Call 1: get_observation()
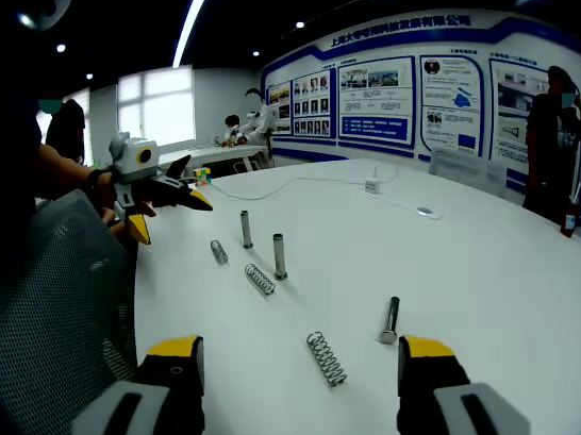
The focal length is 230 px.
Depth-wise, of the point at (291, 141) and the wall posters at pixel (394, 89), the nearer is the wall posters at pixel (394, 89).
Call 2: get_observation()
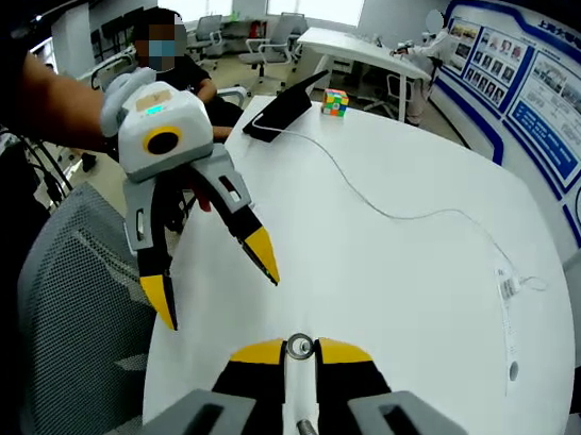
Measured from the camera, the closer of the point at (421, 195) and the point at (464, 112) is the point at (421, 195).
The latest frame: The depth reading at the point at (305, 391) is 7 inches.
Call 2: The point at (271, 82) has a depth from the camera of 99 inches.
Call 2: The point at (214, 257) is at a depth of 11 inches.
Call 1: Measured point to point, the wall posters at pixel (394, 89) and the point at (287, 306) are 101 inches apart.
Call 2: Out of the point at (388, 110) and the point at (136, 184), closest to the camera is the point at (136, 184).
